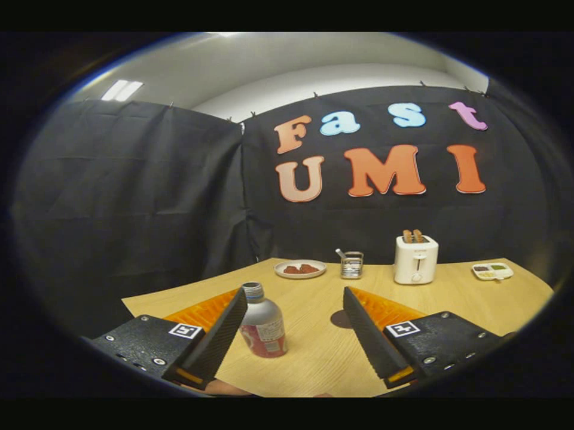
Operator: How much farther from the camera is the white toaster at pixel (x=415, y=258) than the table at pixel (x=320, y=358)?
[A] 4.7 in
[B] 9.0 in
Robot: B
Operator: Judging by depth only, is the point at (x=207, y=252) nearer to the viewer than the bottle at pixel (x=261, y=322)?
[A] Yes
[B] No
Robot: B
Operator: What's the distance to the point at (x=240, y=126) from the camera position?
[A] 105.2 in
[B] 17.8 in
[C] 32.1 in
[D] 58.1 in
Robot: D
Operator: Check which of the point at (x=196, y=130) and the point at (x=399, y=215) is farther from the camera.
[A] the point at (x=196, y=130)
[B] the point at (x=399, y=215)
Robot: A
